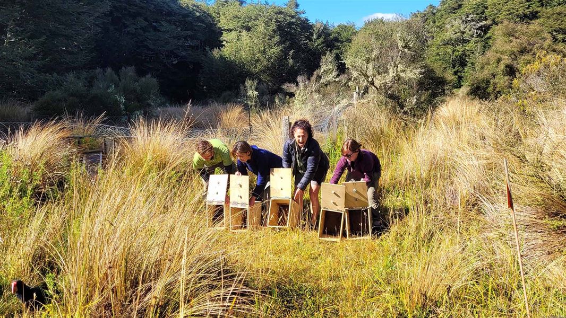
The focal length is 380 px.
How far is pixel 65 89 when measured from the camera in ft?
40.2

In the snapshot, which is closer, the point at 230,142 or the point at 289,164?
the point at 289,164

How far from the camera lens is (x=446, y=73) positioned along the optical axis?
1246 centimetres

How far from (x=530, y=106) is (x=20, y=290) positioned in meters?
5.55

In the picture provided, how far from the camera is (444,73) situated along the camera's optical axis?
1185 centimetres

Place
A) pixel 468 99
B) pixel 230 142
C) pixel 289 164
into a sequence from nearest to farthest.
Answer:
pixel 289 164 < pixel 230 142 < pixel 468 99

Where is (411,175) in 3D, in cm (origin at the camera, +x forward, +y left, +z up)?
(466, -158, -20)

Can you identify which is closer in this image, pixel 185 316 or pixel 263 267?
pixel 185 316

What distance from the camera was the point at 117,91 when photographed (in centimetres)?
1431

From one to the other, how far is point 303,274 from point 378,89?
19.6 ft

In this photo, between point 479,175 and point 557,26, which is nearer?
point 479,175

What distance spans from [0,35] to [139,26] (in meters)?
9.00

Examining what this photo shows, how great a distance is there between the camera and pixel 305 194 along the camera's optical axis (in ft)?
15.9

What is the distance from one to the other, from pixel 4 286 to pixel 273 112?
6.68 metres

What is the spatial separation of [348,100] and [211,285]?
22.9 ft

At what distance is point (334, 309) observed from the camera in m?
2.38

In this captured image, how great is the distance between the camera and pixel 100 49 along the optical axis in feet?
66.0

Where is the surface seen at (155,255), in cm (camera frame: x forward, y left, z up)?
(212, 71, -54)

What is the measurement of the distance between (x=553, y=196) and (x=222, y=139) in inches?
187

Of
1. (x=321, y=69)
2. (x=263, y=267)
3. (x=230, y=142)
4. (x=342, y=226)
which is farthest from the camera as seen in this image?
(x=321, y=69)

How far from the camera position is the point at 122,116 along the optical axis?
39.8 ft

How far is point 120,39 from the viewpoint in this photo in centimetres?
2064

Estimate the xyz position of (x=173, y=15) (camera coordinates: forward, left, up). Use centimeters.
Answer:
(2325, 675, 887)
